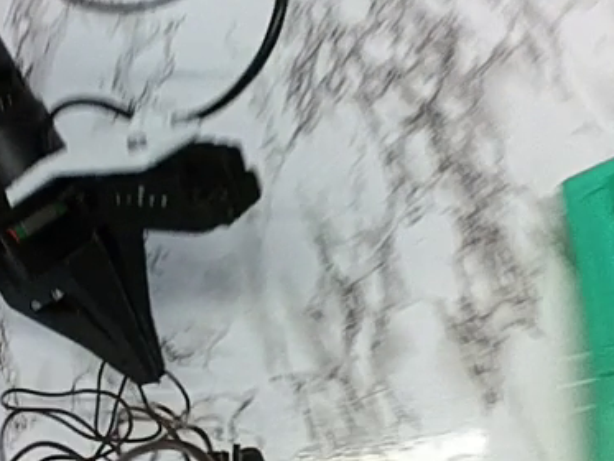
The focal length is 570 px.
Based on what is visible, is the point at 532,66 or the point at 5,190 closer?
the point at 5,190

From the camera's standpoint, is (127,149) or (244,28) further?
(244,28)

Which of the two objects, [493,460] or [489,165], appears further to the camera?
[489,165]

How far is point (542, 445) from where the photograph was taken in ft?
0.971

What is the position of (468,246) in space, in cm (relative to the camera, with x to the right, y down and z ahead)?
(9.9, 1.0, 34.0)

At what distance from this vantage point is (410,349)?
0.314 meters

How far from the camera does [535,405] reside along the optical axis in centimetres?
30.5

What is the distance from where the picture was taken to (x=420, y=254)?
0.336 meters

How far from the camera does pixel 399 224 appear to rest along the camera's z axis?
34.3 centimetres

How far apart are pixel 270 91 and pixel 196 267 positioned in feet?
0.432

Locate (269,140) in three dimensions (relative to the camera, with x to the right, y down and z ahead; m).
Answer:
(-0.024, -0.057, 0.360)

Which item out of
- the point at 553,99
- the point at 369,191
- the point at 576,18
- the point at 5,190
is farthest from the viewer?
the point at 576,18

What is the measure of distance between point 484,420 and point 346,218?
0.145m

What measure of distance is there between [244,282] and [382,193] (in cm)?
10.1

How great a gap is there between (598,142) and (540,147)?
51 millimetres

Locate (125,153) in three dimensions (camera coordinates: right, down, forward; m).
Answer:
(-0.061, -0.026, 0.185)

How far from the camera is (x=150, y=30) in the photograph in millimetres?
391

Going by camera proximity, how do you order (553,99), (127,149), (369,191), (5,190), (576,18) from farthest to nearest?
(576,18) > (553,99) > (369,191) > (5,190) > (127,149)

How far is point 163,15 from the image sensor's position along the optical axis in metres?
0.398

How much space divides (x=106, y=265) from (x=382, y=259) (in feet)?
0.550

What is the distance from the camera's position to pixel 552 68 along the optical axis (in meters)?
0.401

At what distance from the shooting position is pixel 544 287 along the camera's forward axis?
33.3 cm

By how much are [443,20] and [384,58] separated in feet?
0.218
